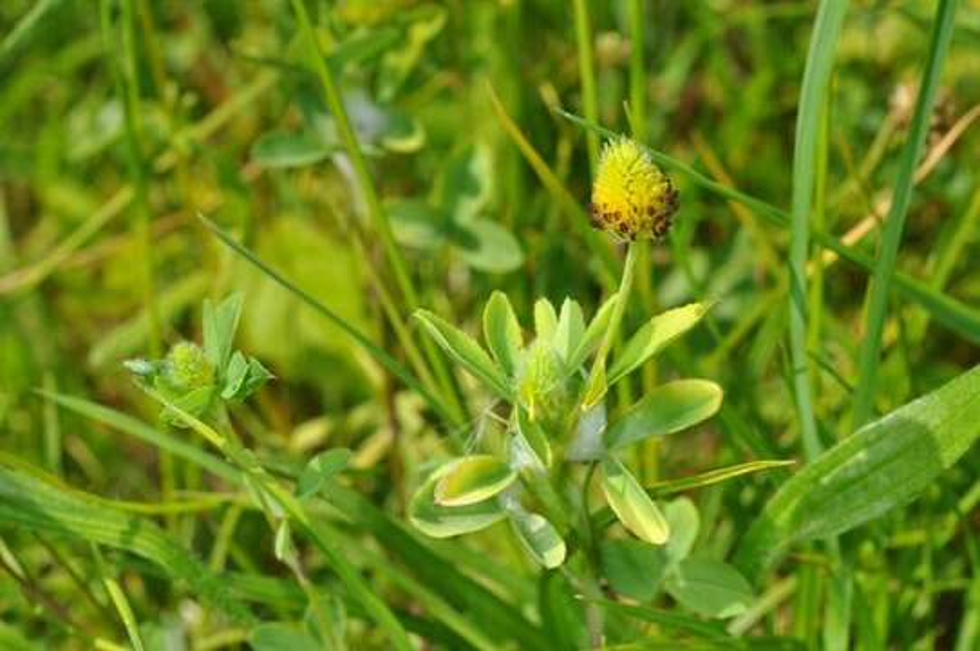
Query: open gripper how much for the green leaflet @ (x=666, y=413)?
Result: about 0.7 cm
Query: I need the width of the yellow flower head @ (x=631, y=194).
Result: about 1.1 cm
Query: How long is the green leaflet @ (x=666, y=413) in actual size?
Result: about 1.8 cm
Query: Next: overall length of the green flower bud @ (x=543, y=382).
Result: about 1.1 cm
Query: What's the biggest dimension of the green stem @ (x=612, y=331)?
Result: about 2.3 cm
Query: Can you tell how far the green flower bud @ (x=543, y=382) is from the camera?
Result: about 29.6 cm
